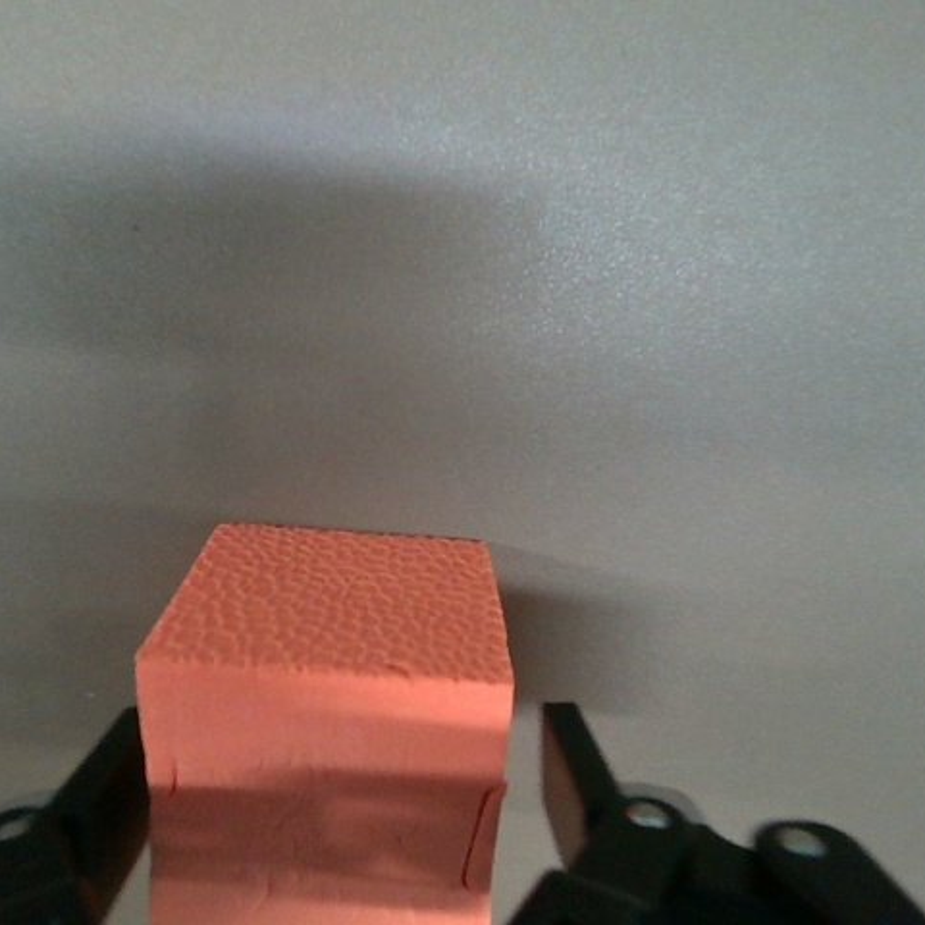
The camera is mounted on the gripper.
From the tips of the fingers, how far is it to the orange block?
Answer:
5.6 centimeters
